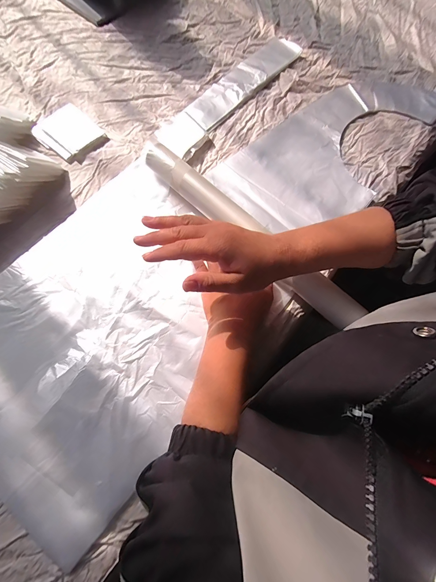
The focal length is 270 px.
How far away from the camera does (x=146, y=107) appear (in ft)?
1.50

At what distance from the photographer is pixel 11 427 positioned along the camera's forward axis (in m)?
0.30

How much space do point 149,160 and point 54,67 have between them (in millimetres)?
291

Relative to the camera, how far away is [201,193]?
1.233ft

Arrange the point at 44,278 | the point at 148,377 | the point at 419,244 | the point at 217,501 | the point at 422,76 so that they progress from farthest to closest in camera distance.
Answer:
1. the point at 422,76
2. the point at 44,278
3. the point at 148,377
4. the point at 419,244
5. the point at 217,501

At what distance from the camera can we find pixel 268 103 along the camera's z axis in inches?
18.33

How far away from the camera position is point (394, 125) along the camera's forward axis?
459 mm

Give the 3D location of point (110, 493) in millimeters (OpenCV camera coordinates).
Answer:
(-113, 213, 286)

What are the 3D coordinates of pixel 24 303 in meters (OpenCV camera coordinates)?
(-0.247, 0.016, 0.349)

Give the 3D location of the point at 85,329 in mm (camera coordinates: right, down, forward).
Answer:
(-166, 48, 341)

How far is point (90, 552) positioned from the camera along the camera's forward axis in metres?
0.28

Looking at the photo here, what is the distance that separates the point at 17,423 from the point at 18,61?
587mm

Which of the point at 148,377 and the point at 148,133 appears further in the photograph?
the point at 148,133

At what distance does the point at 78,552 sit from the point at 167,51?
738mm

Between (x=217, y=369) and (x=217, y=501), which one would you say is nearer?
(x=217, y=501)

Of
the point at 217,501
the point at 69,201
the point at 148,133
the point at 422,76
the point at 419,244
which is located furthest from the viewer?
the point at 422,76

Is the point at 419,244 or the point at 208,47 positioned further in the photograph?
the point at 208,47

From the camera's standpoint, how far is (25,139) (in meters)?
0.43

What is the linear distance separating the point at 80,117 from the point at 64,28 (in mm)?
228

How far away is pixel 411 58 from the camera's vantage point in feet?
1.63

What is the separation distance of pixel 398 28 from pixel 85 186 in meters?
0.66

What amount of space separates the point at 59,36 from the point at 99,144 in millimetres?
266

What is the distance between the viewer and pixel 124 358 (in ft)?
1.09
